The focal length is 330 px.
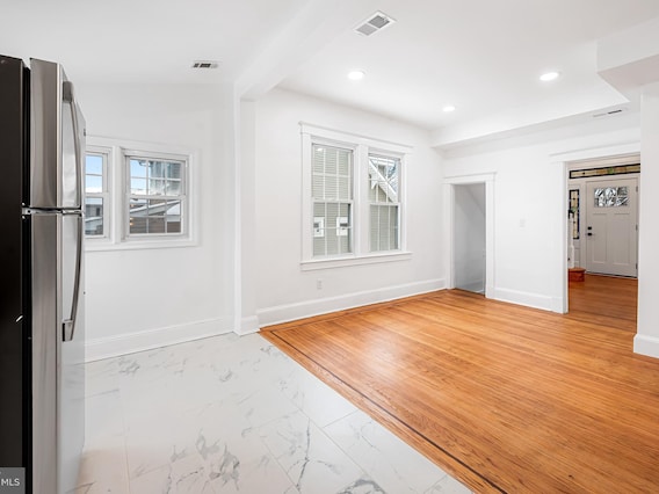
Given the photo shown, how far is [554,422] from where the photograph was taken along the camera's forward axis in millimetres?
2214

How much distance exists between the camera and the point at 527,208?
5234mm

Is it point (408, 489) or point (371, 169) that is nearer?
point (408, 489)

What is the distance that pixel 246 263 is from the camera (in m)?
3.73

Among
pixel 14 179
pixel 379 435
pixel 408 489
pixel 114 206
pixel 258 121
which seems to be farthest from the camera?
pixel 258 121

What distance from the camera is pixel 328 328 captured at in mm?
4019

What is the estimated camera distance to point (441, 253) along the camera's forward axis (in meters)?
6.39

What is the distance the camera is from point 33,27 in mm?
2037

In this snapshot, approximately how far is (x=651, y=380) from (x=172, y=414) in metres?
3.70

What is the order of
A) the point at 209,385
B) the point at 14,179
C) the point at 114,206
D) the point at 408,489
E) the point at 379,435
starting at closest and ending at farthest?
the point at 14,179
the point at 408,489
the point at 379,435
the point at 209,385
the point at 114,206

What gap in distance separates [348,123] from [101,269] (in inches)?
141

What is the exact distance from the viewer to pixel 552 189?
16.2 feet

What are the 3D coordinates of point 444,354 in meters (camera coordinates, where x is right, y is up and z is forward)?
(1.12, -1.05, 3.32)

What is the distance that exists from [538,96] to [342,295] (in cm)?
365

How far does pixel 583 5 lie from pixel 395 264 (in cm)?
373

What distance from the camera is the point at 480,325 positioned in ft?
14.0

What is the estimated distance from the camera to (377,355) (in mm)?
3277

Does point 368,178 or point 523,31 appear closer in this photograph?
point 523,31

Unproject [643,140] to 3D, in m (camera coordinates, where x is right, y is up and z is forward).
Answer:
(2.97, 1.01, 3.32)

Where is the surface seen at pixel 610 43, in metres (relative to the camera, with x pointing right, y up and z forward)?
(2.46, 1.79, 3.05)

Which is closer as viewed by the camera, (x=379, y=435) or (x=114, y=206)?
(x=379, y=435)

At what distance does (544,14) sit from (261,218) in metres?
3.20

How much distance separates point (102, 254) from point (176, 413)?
171cm
